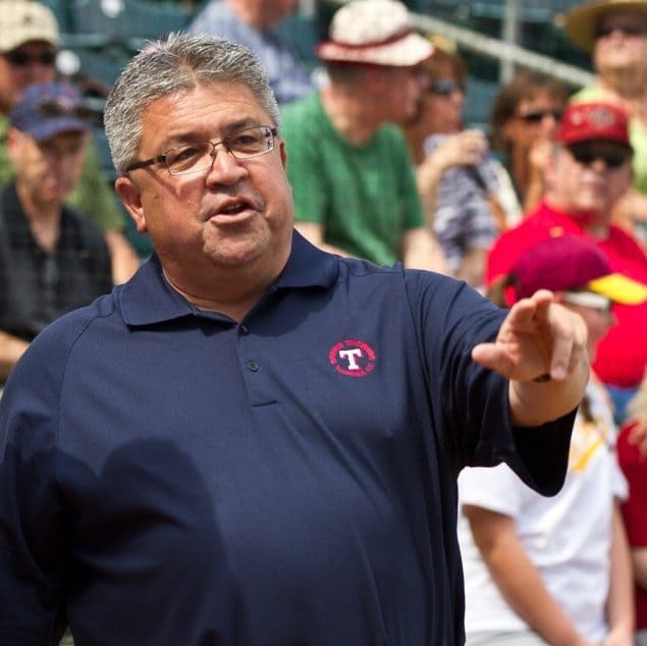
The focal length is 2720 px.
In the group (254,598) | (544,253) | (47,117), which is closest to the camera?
(254,598)

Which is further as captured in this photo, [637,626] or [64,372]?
[637,626]

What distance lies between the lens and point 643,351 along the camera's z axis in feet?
33.0

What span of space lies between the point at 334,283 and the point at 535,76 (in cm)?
785

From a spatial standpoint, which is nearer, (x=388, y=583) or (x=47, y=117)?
(x=388, y=583)

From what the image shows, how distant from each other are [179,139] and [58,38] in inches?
295

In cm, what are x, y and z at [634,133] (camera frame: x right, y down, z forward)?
(141, -86, 1237)

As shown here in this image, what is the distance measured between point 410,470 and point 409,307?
0.33 meters

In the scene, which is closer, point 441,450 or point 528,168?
point 441,450

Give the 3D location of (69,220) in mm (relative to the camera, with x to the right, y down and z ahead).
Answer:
(-910, -367, 9742)

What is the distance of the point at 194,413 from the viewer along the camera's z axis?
4.56 m

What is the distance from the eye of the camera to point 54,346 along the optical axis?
4.84 metres

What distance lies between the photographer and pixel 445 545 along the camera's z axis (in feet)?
15.6

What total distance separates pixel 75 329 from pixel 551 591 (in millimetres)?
2436

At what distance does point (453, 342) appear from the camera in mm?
4590

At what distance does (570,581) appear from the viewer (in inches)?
278

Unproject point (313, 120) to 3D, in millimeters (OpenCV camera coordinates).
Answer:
(-37, -732, 9836)

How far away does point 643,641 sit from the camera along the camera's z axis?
7781mm

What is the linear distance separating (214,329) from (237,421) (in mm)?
300

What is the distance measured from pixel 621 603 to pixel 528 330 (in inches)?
139

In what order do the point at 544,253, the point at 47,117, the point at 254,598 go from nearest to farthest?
the point at 254,598, the point at 544,253, the point at 47,117

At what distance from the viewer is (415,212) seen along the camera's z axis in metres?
10.5

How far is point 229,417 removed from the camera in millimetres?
4551
